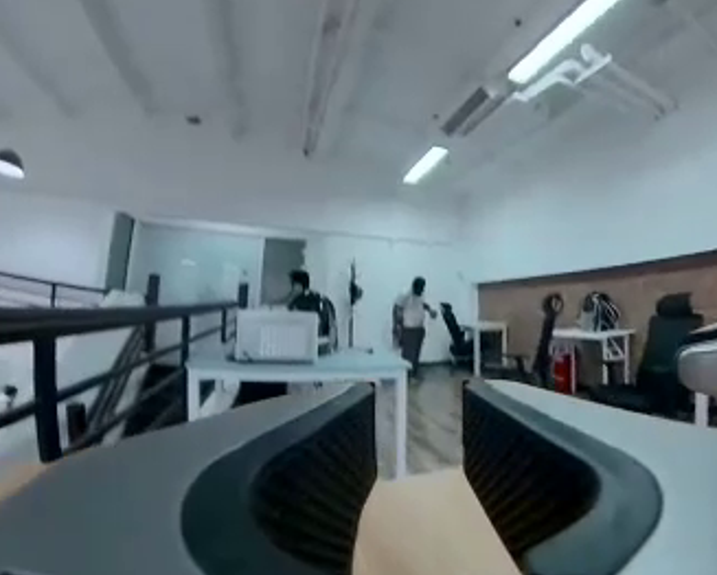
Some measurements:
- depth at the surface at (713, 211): 1.5m
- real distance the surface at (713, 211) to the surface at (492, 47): 2.3m
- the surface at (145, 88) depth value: 3.3m
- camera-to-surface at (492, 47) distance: 2.1m
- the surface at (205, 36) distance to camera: 2.4m
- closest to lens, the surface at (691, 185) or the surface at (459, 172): the surface at (691, 185)
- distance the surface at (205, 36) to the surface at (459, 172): 3.6m
